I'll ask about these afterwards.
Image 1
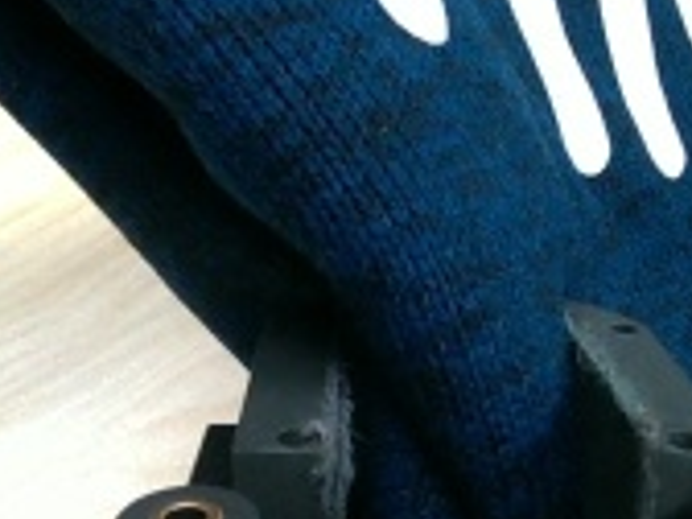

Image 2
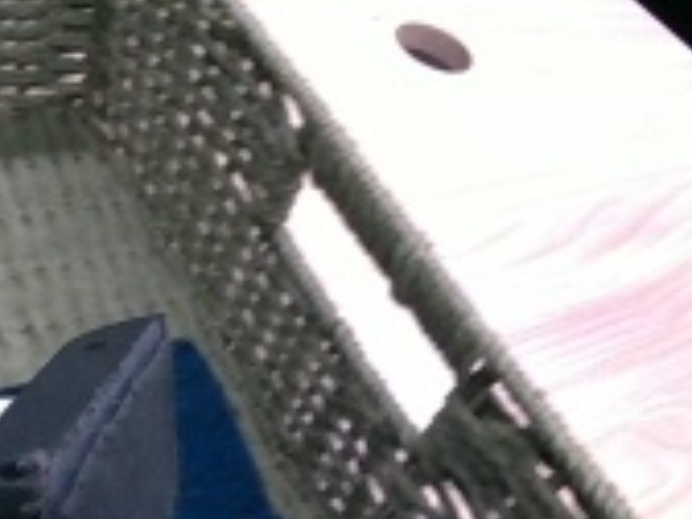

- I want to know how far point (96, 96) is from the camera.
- Approx. 379 mm.
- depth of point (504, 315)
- Approx. 399 mm.
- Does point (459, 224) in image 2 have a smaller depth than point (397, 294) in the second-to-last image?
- No.
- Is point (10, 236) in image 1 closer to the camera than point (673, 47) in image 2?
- Yes.
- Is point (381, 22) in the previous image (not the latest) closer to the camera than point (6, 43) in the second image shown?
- Yes.
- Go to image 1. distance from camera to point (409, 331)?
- Approx. 85 mm.
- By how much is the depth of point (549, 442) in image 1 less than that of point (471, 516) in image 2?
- 139 mm.
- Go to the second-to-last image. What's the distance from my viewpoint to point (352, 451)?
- Approx. 89 mm.
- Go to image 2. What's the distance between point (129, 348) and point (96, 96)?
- Approx. 308 mm.
